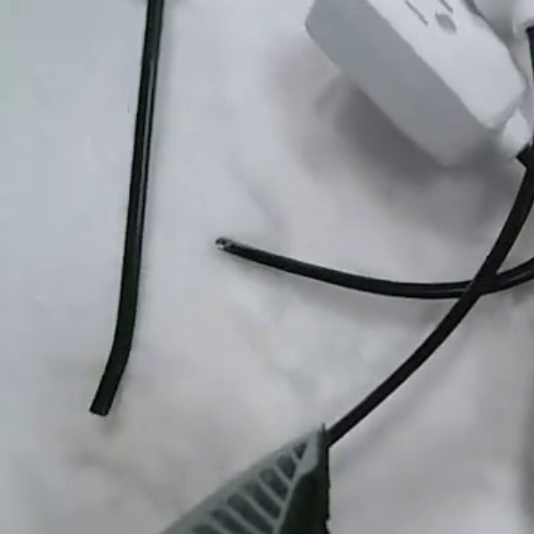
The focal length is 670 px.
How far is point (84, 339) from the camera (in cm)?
20.2
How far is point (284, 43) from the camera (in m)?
0.187
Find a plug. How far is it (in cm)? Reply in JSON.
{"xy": [399, 30], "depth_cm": 14.7}
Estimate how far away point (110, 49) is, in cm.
20.3
